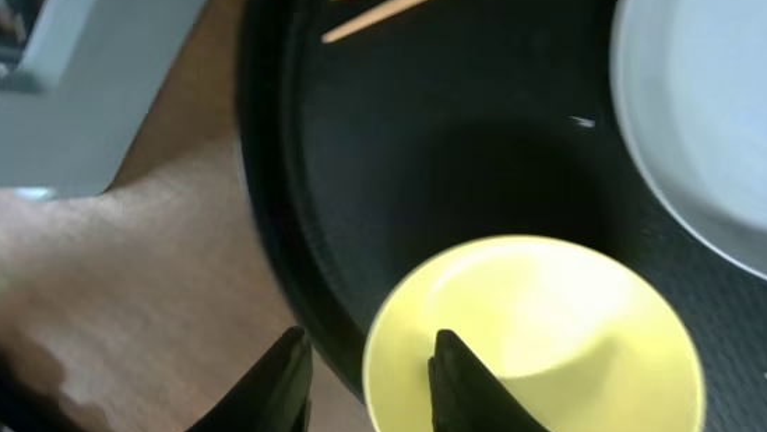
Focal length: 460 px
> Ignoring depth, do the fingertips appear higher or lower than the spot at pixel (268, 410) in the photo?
The fingertips are higher in the photo.
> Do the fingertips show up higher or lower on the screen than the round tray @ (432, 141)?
The fingertips are lower in the image.
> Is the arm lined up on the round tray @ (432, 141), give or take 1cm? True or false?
False
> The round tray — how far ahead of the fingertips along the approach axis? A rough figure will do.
13cm more.
